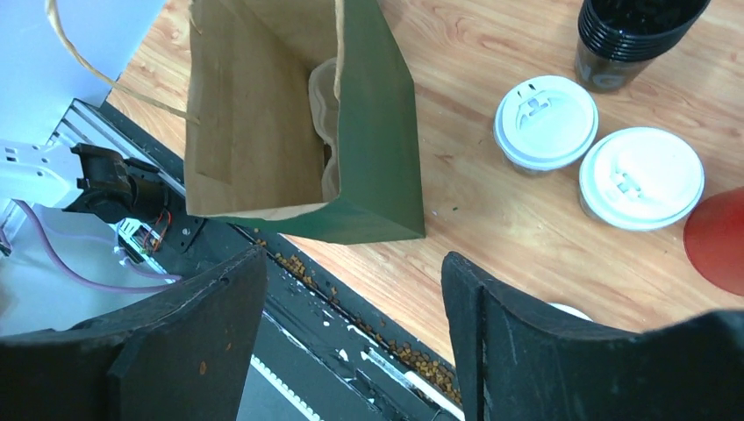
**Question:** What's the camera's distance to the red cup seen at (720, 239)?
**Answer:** 323 millimetres.

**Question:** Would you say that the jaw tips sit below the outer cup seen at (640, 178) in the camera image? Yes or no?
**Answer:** Yes.

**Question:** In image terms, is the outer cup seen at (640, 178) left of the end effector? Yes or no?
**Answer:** No.

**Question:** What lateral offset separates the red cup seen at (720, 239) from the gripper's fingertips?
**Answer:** 311 millimetres to the right.

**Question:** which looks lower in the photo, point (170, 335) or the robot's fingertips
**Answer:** Point (170, 335).

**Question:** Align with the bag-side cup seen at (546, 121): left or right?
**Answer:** Right.

